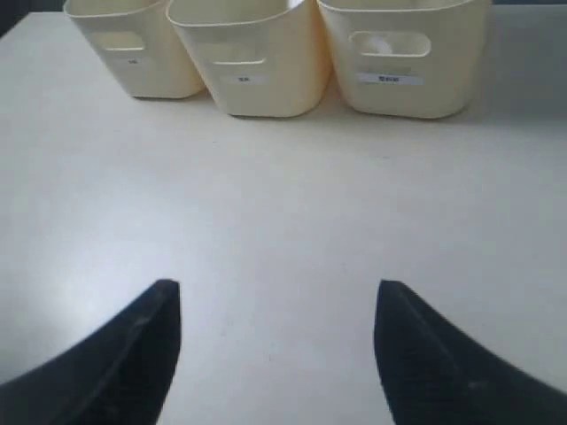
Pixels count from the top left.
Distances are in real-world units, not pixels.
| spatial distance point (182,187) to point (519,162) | 370 mm. |
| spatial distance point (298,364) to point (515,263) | 203 mm. |
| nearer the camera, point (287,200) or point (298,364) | Point (298,364). |
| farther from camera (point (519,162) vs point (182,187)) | Point (182,187). |
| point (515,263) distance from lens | 376 mm. |
